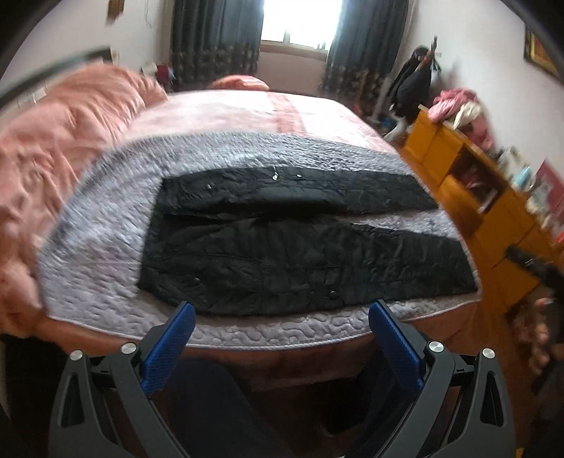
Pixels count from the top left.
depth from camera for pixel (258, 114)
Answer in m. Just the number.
1.021

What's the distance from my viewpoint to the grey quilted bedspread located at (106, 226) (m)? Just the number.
0.417

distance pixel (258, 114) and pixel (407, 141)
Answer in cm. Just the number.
212.4

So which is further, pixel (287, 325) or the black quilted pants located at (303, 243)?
black quilted pants located at (303, 243)

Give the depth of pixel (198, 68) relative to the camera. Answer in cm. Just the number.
228.1

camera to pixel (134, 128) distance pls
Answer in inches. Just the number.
31.8

